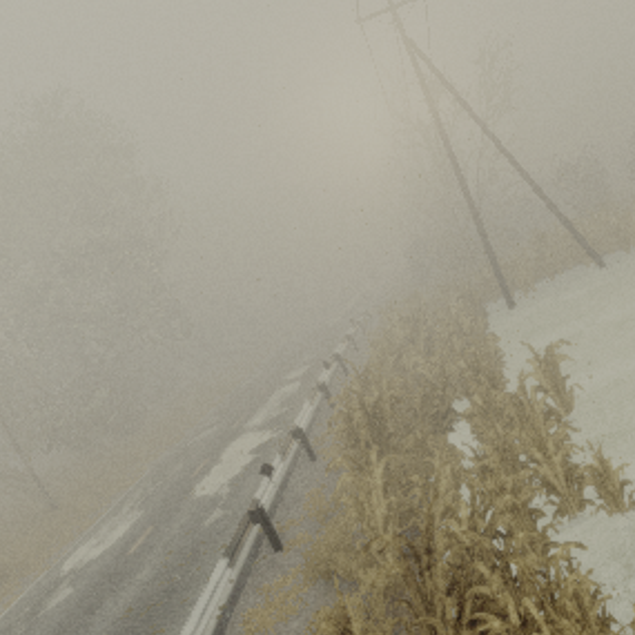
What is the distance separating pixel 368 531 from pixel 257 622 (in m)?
2.22

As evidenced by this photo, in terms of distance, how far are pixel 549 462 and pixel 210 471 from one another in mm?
14048

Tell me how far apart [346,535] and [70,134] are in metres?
32.7

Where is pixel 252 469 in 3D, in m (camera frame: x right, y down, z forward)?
(-1.63, 4.03, 20.22)

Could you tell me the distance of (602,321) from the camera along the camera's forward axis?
64.8ft

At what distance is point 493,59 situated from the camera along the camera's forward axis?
30.9m

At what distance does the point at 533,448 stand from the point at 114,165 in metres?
32.8

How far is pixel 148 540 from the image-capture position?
59.7 feet

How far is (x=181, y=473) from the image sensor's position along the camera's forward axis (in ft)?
79.5

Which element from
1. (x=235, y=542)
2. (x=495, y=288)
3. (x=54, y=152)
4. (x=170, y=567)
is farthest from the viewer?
(x=54, y=152)

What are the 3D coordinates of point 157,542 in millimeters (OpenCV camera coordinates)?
(-3585, 5120, 17634)

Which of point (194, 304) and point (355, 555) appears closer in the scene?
point (355, 555)

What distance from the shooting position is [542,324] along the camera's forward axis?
22.8 meters

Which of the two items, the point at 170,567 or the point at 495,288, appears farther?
the point at 495,288

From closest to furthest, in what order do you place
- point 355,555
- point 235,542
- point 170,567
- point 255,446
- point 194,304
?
1. point 355,555
2. point 235,542
3. point 170,567
4. point 255,446
5. point 194,304

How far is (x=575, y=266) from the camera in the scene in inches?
1127

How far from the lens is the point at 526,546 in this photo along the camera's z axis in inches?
364

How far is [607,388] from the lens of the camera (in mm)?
14994

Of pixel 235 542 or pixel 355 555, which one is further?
pixel 235 542

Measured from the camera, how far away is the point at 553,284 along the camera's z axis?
27.6 m

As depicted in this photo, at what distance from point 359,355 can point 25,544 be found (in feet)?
47.1

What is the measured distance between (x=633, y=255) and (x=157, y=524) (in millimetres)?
18601
